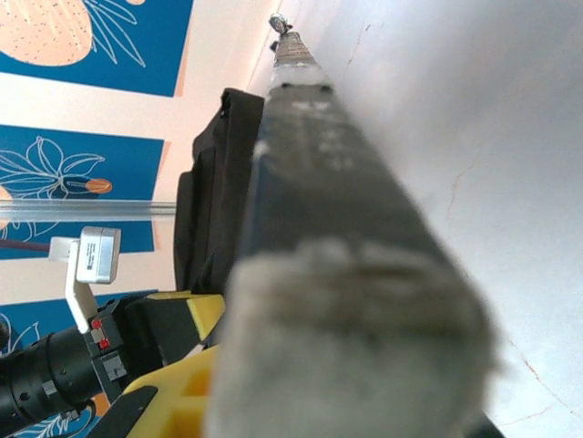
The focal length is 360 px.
depth at the surface at x=500, y=317 (cm):
27
depth at the surface at x=335, y=27 (cm):
45
depth at the surface at x=578, y=299 (cm):
22
depth at the surface at x=408, y=32 (cm):
34
depth at the surface at x=192, y=94 (cm):
74
